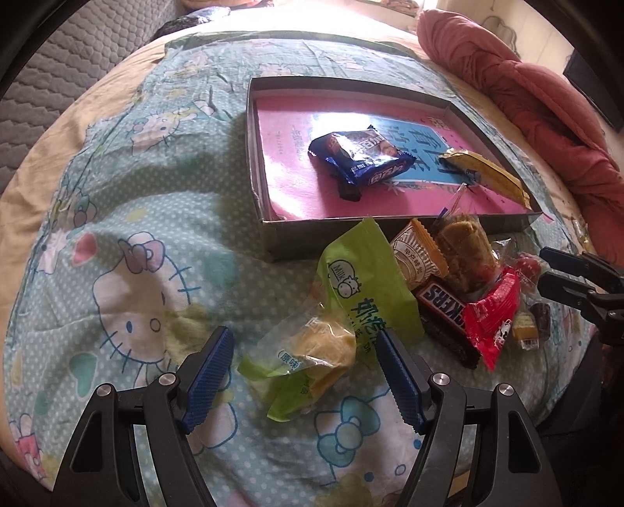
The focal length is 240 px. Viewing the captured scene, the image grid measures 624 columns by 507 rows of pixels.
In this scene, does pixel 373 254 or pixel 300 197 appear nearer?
pixel 373 254

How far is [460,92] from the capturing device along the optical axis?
1.284ft

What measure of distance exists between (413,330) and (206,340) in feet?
0.36

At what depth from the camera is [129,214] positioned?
145mm

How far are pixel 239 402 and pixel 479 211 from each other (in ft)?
0.82

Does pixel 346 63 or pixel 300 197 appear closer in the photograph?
pixel 300 197

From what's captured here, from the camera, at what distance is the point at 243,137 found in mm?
196

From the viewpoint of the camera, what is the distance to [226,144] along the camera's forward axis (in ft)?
0.61

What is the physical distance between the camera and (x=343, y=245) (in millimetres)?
113

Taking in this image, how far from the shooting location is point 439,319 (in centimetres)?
12.8

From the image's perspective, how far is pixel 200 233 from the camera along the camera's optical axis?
0.14m

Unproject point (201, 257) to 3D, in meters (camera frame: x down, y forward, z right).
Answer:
(-0.005, 0.124, -0.058)

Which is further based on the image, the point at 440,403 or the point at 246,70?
the point at 246,70

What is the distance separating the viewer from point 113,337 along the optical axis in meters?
0.11

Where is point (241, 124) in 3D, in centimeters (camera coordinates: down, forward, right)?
(-14.5, 20.6, -6.6)

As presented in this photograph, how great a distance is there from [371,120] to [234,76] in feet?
0.71

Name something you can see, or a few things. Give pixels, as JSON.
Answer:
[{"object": "clear-wrapped yellow cake", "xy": [312, 351]}]

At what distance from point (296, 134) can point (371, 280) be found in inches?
6.41
